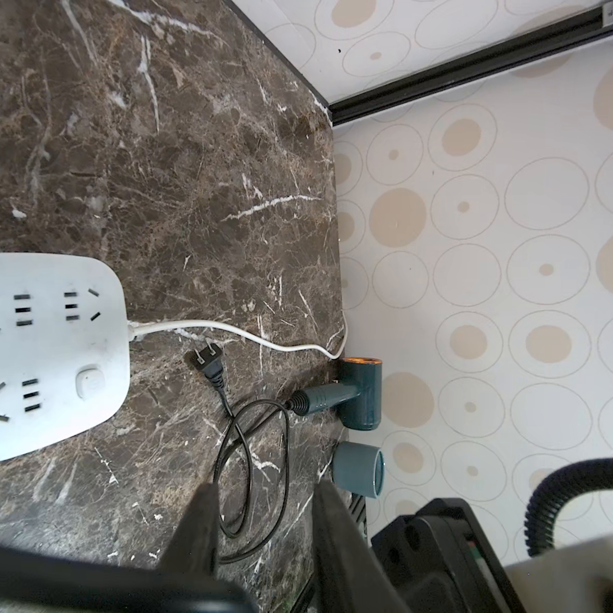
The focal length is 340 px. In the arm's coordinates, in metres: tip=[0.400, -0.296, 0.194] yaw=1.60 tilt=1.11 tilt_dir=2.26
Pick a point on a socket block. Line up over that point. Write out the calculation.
Socket block: at (21, 355)
Going straight down, the gripper lands at: (15, 433)
Offset right in the image ≈ -0.001 m
Offset up in the image ≈ 0.037 m
Image right, in the arm's axes = (cos(yaw), sin(yaw)) = (cos(1.60), sin(1.60)) = (-0.029, 1.000)
Image up, in the arm's axes = (-sin(yaw), cos(yaw)) = (-1.000, -0.029)
Move = offset right × image right + offset up × image up = -0.001 × (-0.029, 1.000) + 0.037 × (-1.000, -0.029) = (-0.037, -0.002) m
Target = tip + move = (0.400, -0.296) + (-0.037, -0.002) = (0.363, -0.298) m
Distance to move = √((-0.037)² + (-0.002)²) = 0.037 m
Lined up before the move (within 0.02 m)? 0.037 ≥ 0.02, so no
